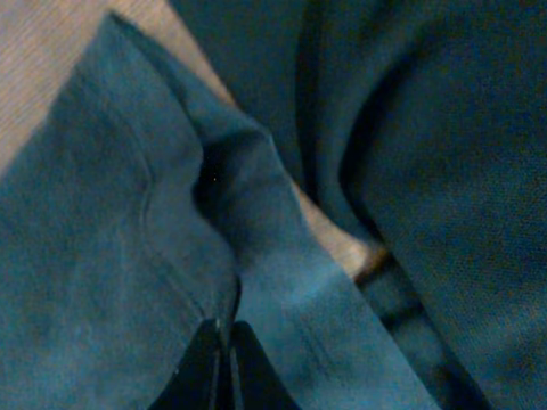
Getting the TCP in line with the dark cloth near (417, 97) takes 2 inches right and 2 inches up.
